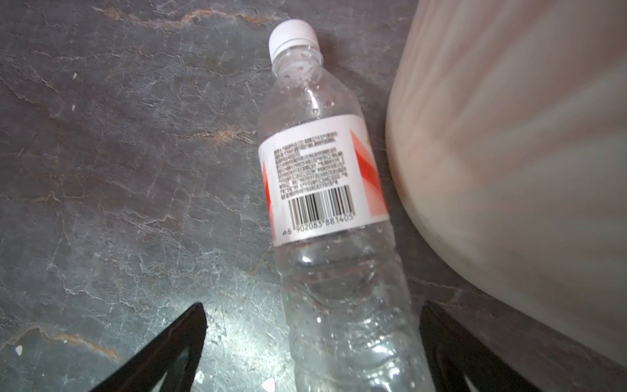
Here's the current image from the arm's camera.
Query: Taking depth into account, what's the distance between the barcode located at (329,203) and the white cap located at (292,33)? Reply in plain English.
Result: The segment joining the barcode located at (329,203) and the white cap located at (292,33) has a length of 10.1 cm.
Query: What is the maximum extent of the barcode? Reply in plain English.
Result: Lengthwise, the barcode comes in at around 2.9 cm.
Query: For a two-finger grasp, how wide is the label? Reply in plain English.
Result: The true width of the label is 5.5 cm.
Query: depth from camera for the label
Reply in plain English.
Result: The z-distance from the camera to the label is 10.1 cm.
